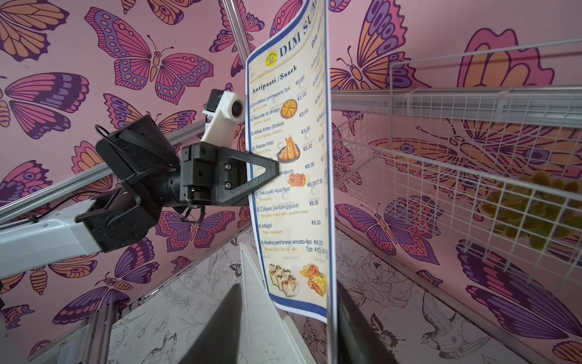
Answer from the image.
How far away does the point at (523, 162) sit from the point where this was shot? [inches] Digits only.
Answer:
10.6
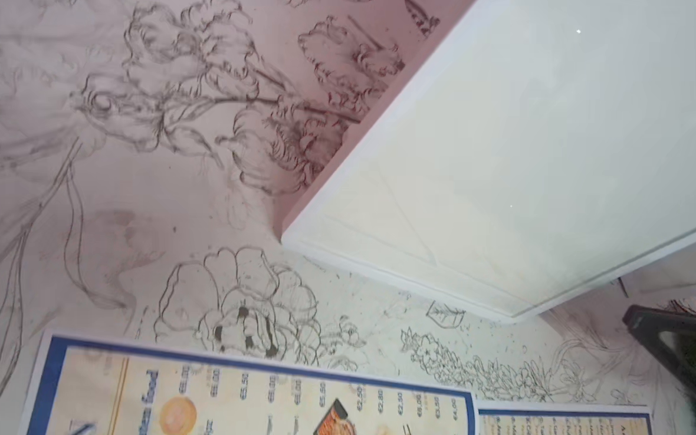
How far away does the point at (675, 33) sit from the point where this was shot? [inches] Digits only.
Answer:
6.7
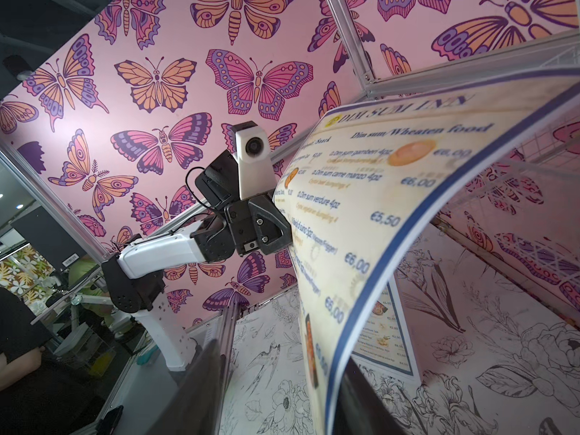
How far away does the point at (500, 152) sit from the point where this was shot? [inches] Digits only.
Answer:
2.6
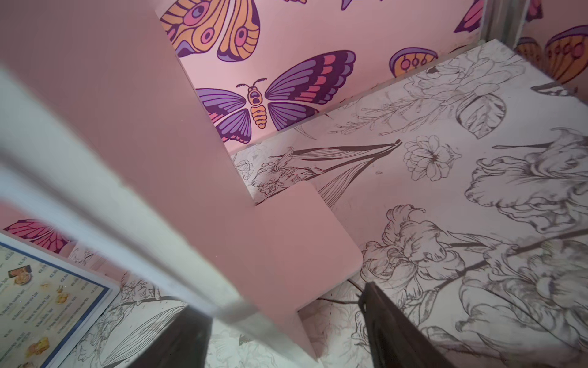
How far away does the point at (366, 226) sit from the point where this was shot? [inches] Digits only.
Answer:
9.7
